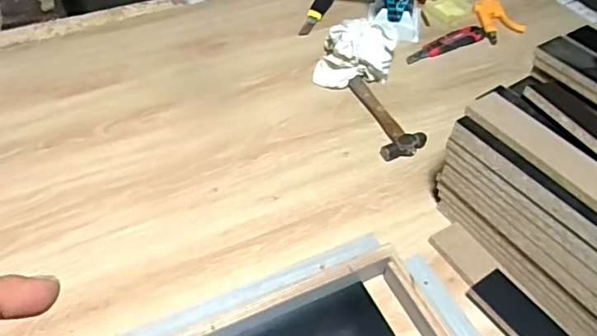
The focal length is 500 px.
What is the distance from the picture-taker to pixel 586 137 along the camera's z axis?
1.882 ft

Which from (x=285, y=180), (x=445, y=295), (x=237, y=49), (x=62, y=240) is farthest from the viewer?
(x=237, y=49)

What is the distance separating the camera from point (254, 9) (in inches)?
41.66

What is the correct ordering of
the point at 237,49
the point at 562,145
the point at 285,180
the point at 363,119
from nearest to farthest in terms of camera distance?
the point at 562,145, the point at 285,180, the point at 363,119, the point at 237,49

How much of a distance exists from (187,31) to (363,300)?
2.158 ft

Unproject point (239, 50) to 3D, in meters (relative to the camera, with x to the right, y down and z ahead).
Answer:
(-0.114, -0.227, 0.966)

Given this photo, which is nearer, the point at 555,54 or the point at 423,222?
the point at 555,54

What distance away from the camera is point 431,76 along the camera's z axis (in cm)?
92.1

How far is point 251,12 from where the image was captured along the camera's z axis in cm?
105.0

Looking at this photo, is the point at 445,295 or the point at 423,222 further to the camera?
the point at 423,222

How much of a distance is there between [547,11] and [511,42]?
6.92 inches

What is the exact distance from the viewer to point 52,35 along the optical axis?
3.341 ft

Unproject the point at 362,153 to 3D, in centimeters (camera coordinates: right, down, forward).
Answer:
(10.2, -2.3, 79.9)

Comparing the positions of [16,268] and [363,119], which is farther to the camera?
[363,119]

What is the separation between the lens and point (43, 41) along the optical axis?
998 millimetres

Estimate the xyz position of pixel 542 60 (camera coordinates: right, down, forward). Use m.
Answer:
(0.321, -0.142, 0.660)

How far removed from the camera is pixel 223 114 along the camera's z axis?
842 mm

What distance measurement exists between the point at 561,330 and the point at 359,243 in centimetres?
25.7

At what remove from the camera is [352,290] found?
628 millimetres

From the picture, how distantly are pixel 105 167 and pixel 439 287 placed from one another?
20.29 inches

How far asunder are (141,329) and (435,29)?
2.605ft

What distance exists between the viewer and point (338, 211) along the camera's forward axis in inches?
28.57

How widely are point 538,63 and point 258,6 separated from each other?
23.88 inches
